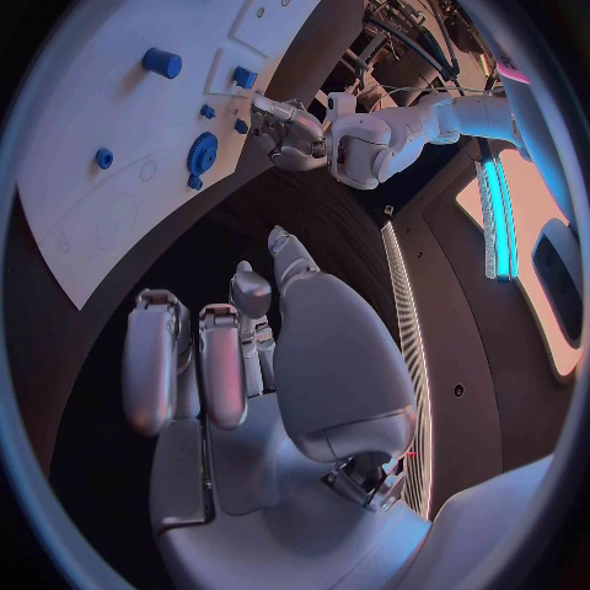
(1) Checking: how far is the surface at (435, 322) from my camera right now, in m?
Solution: 1.231 metres
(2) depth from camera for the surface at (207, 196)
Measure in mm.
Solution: 332 millimetres
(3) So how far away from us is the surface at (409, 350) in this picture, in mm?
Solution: 1342 millimetres
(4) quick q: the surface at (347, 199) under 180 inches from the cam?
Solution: yes
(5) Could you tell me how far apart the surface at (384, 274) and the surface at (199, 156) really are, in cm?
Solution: 215.0 centimetres
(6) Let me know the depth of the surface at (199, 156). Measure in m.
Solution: 0.197 metres
